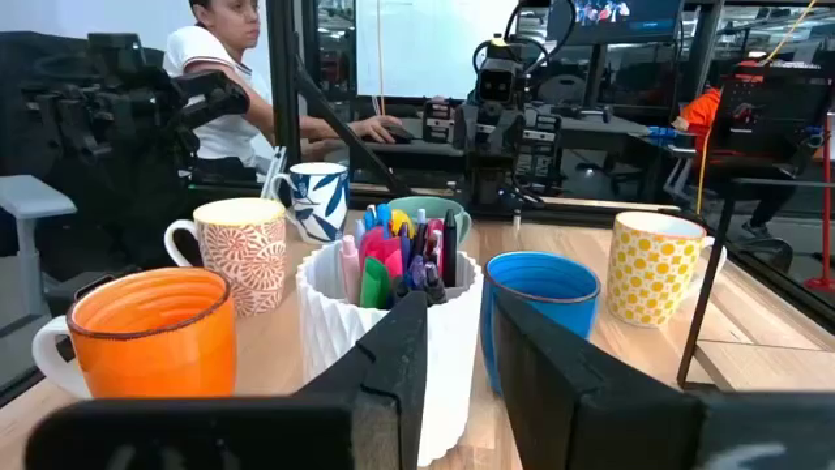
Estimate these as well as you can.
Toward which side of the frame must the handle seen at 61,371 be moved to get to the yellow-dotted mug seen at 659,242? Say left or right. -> Right
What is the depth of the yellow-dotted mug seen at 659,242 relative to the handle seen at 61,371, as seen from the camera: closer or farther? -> Farther
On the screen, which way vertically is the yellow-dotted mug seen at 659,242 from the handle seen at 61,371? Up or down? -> Up
